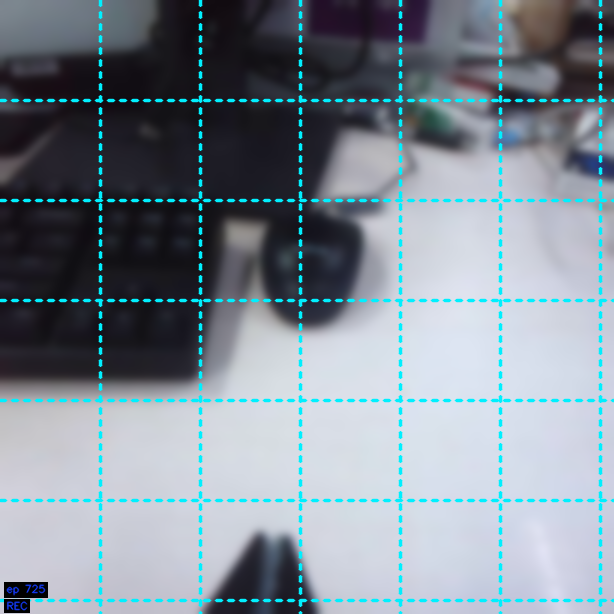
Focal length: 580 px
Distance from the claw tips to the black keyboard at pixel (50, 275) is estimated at 9.7 inches.
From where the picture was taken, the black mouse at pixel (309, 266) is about 12.8 inches away.
